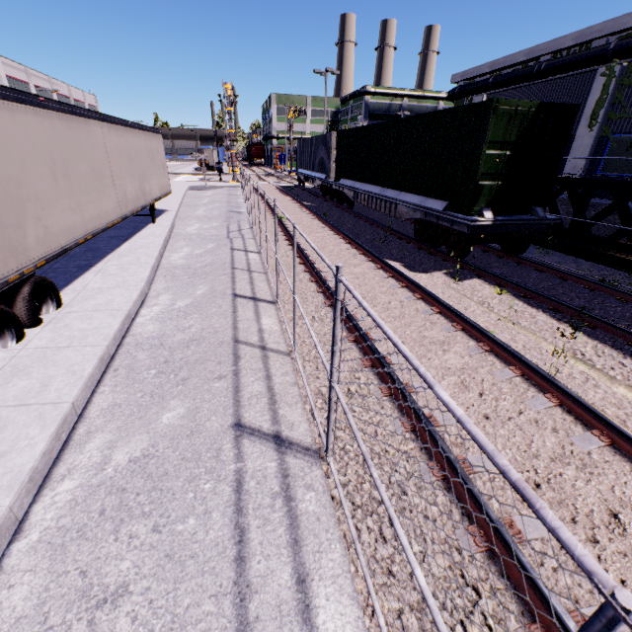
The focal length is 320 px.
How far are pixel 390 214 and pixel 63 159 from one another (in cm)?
1016

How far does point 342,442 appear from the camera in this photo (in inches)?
141

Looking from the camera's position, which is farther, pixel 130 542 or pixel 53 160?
pixel 53 160

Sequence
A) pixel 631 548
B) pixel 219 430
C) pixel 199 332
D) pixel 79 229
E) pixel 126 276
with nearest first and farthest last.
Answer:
pixel 631 548, pixel 219 430, pixel 199 332, pixel 79 229, pixel 126 276

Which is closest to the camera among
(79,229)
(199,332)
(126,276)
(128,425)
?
(128,425)

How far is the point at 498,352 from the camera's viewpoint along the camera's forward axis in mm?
5082

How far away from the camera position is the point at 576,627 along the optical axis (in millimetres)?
1974

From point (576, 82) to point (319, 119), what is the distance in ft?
232

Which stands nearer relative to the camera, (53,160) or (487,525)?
(487,525)

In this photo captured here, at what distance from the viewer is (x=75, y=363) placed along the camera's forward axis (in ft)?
15.3

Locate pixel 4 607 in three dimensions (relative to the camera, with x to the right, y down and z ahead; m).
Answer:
(-2.42, 2.27, 2.46)

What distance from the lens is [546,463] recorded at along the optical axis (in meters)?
3.31

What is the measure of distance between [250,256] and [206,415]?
7084 millimetres

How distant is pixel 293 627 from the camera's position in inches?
87.9

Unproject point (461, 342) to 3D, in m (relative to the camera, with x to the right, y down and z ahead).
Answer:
(2.52, 0.45, 5.46)

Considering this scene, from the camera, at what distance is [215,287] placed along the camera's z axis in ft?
26.5

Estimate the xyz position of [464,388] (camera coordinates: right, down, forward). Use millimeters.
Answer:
(2052, 1002, 4363)

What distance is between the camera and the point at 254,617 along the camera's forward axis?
228 cm

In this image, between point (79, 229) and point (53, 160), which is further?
point (79, 229)

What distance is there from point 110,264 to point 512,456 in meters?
9.93

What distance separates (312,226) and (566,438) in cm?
1213

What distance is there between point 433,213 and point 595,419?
7.29m

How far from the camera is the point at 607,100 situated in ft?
43.3
